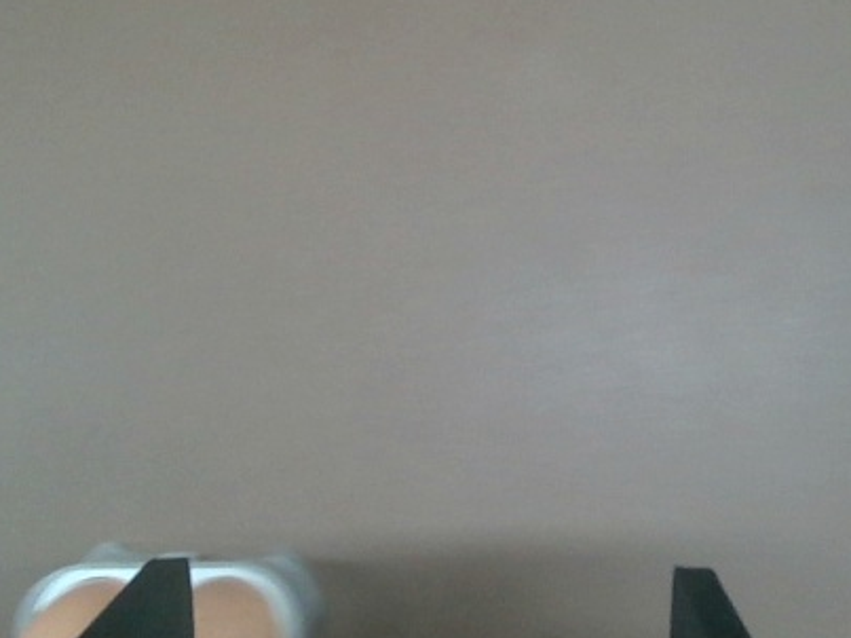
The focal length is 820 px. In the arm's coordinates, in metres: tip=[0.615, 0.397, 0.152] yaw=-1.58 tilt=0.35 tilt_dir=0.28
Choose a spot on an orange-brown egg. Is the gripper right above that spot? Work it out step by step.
Orange-brown egg: at (58, 626)
Going straight down, the gripper lands at: (505, 527)
Offset right in the image ≈ -0.150 m
Offset up in the image ≈ -0.028 m
Image right, in the arm's axes = (cos(yaw), sin(yaw)) = (cos(-1.58), sin(-1.58)) = (-0.009, -1.000)
Image up, in the arm's axes = (-sin(yaw), cos(yaw)) = (1.000, -0.009)
Move = offset right * image right + offset up * image up = -0.150 * (-0.009, -1.000) + (-0.028) * (1.000, -0.009) = (-0.027, 0.150) m
New position = tip + move = (0.615, 0.397) + (-0.027, 0.150) = (0.588, 0.547) m
Distance to move = sqrt((-0.027)^2 + 0.150^2) = 0.152 m
Lined up (within 0.02 m)? 0.152 >= 0.02, so no
